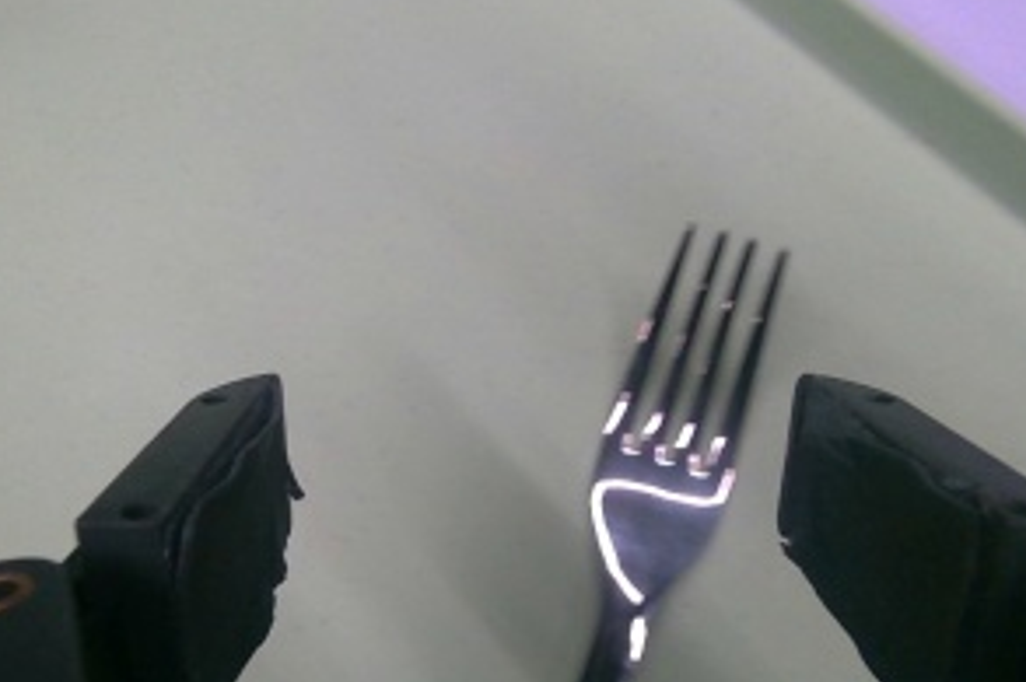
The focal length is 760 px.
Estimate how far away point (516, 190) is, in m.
0.167
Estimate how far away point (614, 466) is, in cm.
14.8
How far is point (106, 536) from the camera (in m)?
0.066
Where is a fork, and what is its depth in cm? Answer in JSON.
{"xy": [667, 466], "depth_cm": 14.7}
